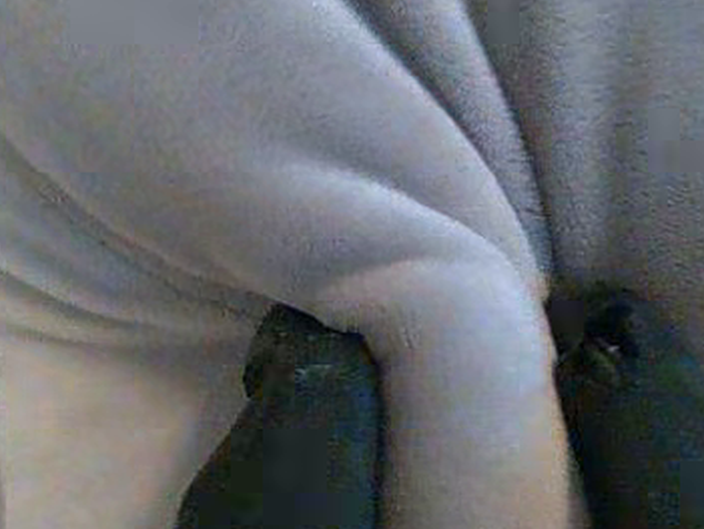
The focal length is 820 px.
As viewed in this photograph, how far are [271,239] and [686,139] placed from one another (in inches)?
1.74

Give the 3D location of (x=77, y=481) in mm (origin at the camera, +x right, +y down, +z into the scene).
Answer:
(-39, 31, 119)

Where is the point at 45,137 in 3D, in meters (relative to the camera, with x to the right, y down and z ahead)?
(-0.034, -0.014, 0.093)

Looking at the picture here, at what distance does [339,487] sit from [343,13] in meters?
0.047

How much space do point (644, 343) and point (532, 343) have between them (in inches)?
0.40

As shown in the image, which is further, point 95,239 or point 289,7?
point 95,239

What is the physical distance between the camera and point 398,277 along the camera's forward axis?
0.078 meters

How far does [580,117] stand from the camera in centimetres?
8.5

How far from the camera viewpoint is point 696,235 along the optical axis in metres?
0.085

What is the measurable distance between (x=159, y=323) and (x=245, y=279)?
0.028m

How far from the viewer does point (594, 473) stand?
0.068 meters

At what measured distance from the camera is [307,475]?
6.4 centimetres

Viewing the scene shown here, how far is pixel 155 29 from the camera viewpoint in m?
0.082

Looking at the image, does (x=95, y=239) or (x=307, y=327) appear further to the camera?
(x=95, y=239)

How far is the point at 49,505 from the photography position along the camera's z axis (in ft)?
0.399

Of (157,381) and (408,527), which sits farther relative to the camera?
(157,381)

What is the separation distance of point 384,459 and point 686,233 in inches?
1.64

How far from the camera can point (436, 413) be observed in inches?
2.74

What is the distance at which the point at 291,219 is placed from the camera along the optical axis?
81 mm

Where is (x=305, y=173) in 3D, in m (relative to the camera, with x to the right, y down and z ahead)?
(-0.004, -0.009, 0.081)
